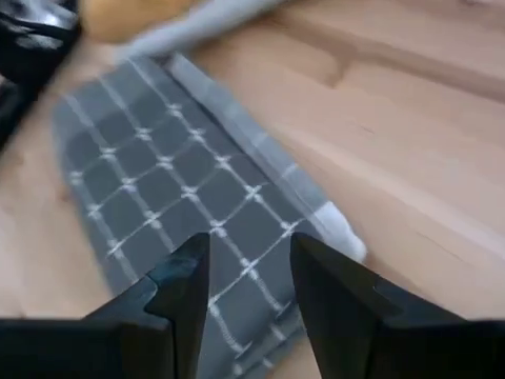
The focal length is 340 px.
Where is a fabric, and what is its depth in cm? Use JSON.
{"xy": [170, 182], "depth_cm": 24.3}
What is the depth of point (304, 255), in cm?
9.6
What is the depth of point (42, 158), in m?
0.384
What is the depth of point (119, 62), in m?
0.309
